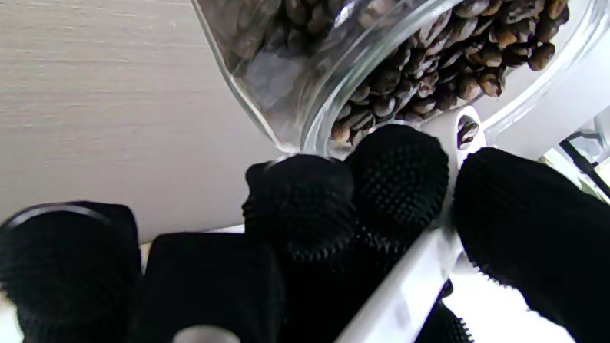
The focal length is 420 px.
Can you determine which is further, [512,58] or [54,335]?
[512,58]

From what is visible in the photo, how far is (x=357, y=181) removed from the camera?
7.8 centimetres

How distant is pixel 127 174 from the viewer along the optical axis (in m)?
0.31

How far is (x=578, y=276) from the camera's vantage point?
66mm

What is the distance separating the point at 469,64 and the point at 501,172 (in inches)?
2.79

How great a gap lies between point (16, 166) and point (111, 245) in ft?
0.80

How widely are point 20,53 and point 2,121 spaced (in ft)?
0.16

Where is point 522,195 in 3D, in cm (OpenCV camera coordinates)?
(3.8, 0.4, 7.6)

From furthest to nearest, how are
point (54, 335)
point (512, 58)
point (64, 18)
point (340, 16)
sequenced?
1. point (64, 18)
2. point (512, 58)
3. point (340, 16)
4. point (54, 335)

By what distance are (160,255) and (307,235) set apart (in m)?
0.03

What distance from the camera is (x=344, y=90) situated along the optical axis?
0.325 ft

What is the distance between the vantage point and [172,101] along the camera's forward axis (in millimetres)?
271

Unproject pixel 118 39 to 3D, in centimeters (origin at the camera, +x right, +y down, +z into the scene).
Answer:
(-9.9, -7.0, 21.7)

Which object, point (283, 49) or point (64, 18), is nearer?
point (283, 49)

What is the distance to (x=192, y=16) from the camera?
226 mm

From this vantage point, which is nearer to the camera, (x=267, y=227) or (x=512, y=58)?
(x=267, y=227)

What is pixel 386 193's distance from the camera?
7.8 cm

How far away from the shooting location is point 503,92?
0.498 ft

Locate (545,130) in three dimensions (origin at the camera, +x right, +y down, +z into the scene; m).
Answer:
(0.386, -0.066, 0.700)

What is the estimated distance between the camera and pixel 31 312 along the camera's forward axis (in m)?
0.06

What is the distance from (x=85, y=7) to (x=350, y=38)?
160 mm

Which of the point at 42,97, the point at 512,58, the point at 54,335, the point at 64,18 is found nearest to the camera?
the point at 54,335

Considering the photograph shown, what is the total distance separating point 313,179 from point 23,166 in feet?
0.85
